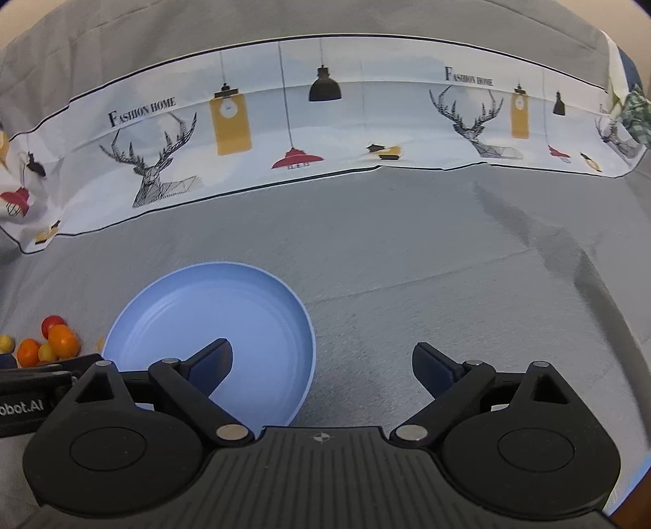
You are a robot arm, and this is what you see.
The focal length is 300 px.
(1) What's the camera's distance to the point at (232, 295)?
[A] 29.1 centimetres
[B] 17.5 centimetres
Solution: A
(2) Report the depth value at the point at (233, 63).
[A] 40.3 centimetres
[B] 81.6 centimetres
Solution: A
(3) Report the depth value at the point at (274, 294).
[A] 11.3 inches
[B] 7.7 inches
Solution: A
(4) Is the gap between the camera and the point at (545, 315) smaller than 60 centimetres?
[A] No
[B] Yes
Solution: B
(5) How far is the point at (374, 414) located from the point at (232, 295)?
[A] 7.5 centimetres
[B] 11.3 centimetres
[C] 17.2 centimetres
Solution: C
